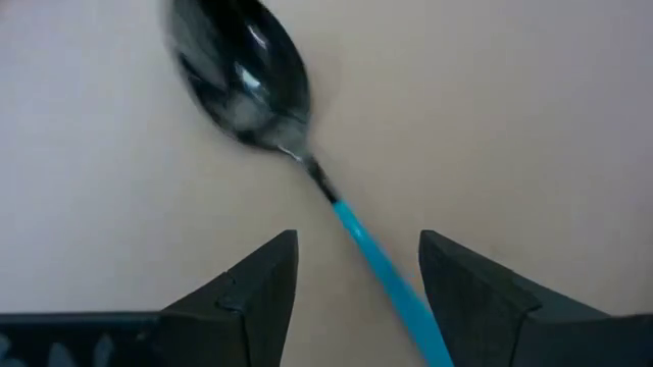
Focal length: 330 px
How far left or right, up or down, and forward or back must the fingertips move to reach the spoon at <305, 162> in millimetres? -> 20 mm left, 19 mm up, 31 mm forward.
